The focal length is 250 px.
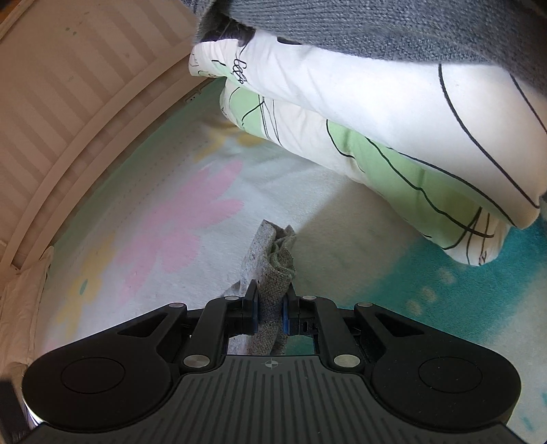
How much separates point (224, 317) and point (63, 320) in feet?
2.34

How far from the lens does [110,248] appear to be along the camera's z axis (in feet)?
1.75

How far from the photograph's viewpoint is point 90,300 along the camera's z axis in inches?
17.97

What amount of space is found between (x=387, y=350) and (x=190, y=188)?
0.46m

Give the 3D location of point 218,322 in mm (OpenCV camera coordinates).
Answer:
(-17, 30, 77)

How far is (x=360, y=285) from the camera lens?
0.663 feet

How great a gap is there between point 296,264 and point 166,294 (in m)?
0.20

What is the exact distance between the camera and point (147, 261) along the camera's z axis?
40.2cm

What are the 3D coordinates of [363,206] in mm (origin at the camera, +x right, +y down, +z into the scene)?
(92, -22, 243)

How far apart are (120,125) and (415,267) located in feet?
3.60

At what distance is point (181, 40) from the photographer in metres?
0.77

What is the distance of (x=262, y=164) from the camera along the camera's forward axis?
0.38 metres

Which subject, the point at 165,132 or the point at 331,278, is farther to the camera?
the point at 165,132

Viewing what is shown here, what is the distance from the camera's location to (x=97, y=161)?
87.8 centimetres

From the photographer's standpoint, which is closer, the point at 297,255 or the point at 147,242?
the point at 297,255

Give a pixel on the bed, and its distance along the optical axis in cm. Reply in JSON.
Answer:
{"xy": [171, 219], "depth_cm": 43.7}

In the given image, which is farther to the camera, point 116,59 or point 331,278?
point 116,59

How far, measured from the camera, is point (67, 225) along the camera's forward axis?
0.93 meters
